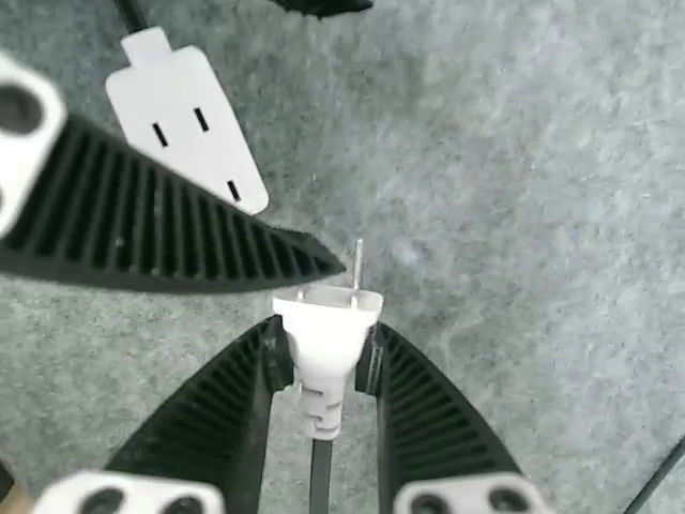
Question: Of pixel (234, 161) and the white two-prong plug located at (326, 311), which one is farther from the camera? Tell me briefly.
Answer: Pixel (234, 161), I'd say.

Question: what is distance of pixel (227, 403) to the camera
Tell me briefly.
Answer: It's 9.3 centimeters away.

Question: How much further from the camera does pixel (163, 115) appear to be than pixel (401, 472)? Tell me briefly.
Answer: 5.3 centimeters behind.

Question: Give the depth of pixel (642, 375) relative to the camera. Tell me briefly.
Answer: I'd estimate 22.7 centimeters.

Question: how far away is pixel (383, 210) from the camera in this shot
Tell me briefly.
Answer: It's about 17.5 centimeters away.

